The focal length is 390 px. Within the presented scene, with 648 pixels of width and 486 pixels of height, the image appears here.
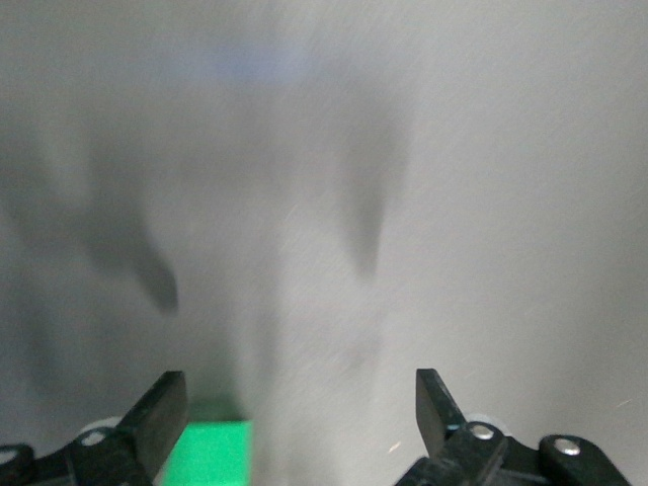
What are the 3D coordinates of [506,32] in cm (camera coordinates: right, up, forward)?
(6.8, 8.1, 14.7)

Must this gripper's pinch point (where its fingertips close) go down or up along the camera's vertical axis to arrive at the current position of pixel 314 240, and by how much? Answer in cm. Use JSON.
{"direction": "up", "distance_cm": 6.5}

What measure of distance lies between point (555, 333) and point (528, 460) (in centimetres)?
13.0

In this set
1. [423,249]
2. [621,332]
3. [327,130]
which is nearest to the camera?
[327,130]

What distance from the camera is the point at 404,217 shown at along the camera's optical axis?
0.560 feet

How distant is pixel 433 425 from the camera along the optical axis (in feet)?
0.406

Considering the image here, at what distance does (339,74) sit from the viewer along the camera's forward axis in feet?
0.473

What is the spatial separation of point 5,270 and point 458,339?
0.204m

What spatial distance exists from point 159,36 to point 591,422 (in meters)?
0.307

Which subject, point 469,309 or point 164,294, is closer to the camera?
point 164,294

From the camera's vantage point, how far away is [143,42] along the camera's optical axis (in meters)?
0.131

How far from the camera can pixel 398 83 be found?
148 mm

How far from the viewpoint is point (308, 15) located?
0.135 m

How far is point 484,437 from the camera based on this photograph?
102 millimetres

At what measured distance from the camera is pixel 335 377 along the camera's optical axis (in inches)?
7.86

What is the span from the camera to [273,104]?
0.145m

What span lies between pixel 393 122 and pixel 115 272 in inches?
5.08

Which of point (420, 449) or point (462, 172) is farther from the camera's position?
point (420, 449)

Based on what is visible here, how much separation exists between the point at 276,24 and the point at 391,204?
0.265 feet

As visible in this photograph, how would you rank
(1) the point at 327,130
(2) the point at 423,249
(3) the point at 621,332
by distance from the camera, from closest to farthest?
(1) the point at 327,130 → (2) the point at 423,249 → (3) the point at 621,332

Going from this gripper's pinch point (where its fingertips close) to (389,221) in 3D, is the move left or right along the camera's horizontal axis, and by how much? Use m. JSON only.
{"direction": "right", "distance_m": 0.037}

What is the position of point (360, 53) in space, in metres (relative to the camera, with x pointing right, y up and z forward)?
(0.012, 0.071, 0.142)

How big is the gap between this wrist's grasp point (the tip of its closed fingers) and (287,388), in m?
0.036

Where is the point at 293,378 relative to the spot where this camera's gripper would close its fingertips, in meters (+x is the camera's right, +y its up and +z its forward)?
(-0.007, -0.003, 0.032)

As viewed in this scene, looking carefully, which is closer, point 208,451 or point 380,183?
point 380,183

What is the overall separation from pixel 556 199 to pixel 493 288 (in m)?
0.049

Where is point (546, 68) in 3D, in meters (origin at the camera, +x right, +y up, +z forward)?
(0.087, 0.071, 0.154)
